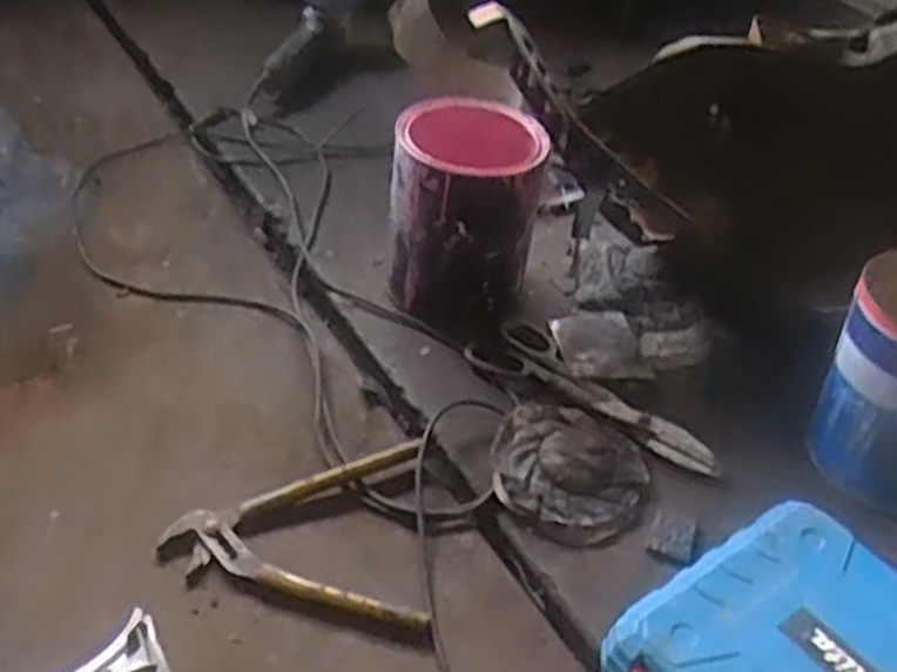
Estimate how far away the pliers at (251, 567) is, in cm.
84.0
